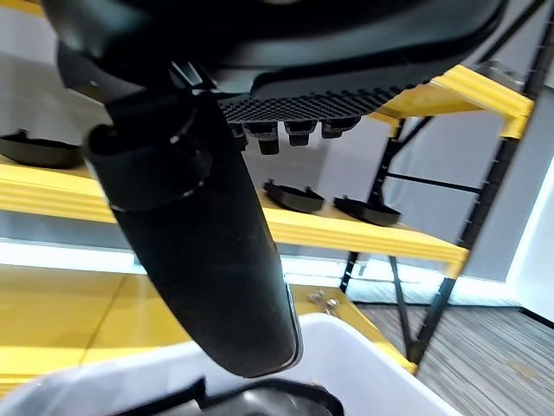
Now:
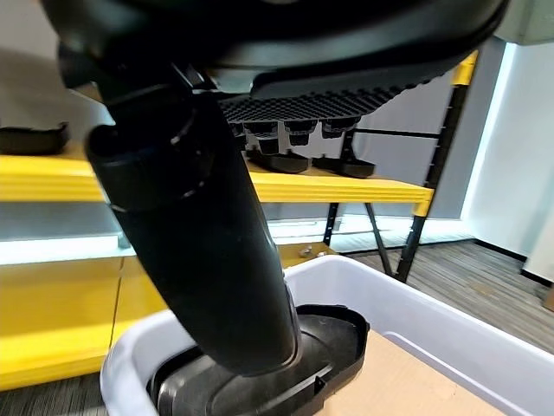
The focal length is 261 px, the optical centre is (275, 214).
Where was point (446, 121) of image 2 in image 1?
[489, 176]
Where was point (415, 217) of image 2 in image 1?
[445, 279]
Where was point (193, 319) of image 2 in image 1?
on the gripper
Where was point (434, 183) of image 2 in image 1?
[470, 242]
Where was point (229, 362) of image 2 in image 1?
on the gripper
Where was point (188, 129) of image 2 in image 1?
on the gripper
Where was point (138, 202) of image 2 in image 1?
on the gripper
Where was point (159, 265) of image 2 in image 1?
on the gripper
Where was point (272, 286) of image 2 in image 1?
on the gripper
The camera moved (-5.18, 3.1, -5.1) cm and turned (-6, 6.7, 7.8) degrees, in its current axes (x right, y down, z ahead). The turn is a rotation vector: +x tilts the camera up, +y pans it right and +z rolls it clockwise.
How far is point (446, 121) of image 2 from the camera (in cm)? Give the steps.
Same point in image 1: (489, 176)
Lens distortion: small
With the camera's turn undone = (489, 176) rotated by (6, -6.7, -7.8) degrees = (439, 127)
Parallax in x = 439 - 446 = -7 px, too small to triangulate
Depth ≈ 75.9 cm
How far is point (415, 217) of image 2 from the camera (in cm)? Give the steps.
Same point in image 1: (445, 279)
Lens distortion: small
With the camera's turn undone = (445, 279) rotated by (6, -6.7, -7.8) degrees = (407, 228)
Parallax in y = 228 - 217 = 11 px
Pixels from centre = 228 - 214 = 14 px
Depth = (focal length × move down - pixels from centre × move ahead) / parallax = (261 × 3.1 - 14 × (-5.1)) / 11 = (809.1 - (-71.4)) / 11 = 880.5 / 11 = 80.0 cm
